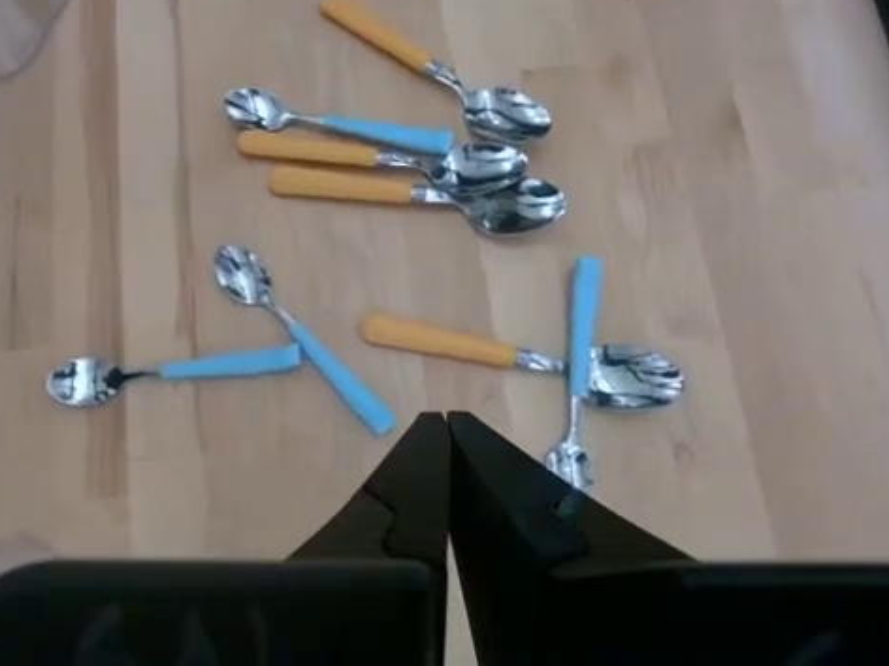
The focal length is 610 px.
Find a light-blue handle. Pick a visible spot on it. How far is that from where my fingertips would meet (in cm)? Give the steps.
Where the fingertips would meet: at (441, 435), depth ≈ 10.9 cm
Light-blue handle: at (428, 140), depth ≈ 40.3 cm
Forward = object depth - fingertip depth = 40.3 - 10.9 = 29.4 cm
Right of the fingertips ≈ 2.0 cm
Down from the fingertips ≈ -14.6 cm
Total distance = √(forward² + right² + down²) = √(29.4² + 2.0² + (-14.6)²) = 32.9 cm
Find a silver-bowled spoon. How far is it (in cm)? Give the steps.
Pixel: (85, 382)
Edges: (45, 384), (290, 369)
Span in the image = √((290 - 45)² + (384 - 369)²) = 245 px
Real span ≈ 15.2 cm
Distance from the camera = focal length × real span / span in the image = 610 × 15.2 / 245 = 37.8 cm
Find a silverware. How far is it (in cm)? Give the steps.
Pixel: (243, 279)
Edges: (218, 250), (393, 426)
Span in the image = √((393 - 218)² + (426 - 250)²) = 248 px
Real span ≈ 15.6 cm
Distance from the camera = focal length × real span / span in the image = 610 × 15.6 / 248 = 38.4 cm
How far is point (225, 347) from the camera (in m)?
0.385
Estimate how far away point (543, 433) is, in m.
0.366
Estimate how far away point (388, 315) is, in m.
0.381
